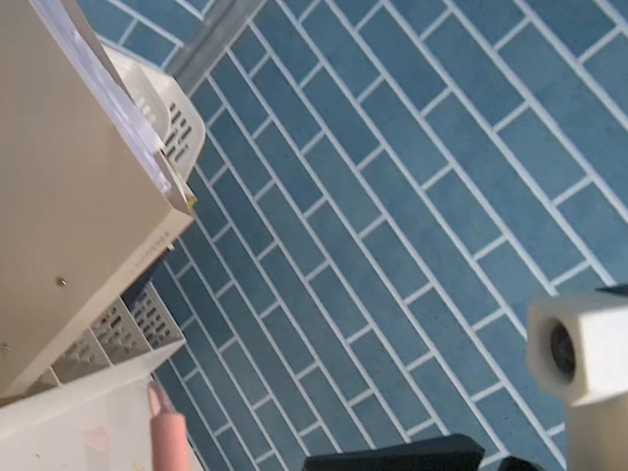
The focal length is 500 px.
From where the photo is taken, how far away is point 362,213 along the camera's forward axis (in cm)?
65.9

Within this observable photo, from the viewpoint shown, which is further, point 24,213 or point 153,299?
point 153,299

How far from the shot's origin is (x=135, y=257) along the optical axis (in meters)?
0.341

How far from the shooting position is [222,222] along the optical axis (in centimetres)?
71.3

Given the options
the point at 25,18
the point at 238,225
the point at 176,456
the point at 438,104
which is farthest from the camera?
the point at 238,225

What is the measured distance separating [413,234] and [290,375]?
0.230 m

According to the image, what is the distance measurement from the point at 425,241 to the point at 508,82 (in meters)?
0.168

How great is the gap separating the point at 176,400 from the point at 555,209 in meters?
0.528

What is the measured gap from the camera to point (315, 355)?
2.192 feet

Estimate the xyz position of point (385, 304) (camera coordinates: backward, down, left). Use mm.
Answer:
(-646, 84, -81)

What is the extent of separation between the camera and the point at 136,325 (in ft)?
1.891

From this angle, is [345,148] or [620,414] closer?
[620,414]

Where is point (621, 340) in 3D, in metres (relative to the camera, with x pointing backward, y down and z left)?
(-0.177, 0.032, -0.090)

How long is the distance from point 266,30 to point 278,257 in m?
0.275

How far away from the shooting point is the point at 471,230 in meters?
0.623

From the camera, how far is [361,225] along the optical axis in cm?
65.8

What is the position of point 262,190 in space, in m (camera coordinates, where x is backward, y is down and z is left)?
(-0.698, -0.053, 0.075)

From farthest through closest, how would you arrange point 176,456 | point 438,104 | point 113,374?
1. point 438,104
2. point 113,374
3. point 176,456

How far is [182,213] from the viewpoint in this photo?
1.101ft

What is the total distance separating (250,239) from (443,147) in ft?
0.826

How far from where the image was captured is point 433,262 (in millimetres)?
632

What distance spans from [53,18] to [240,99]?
1.216 ft
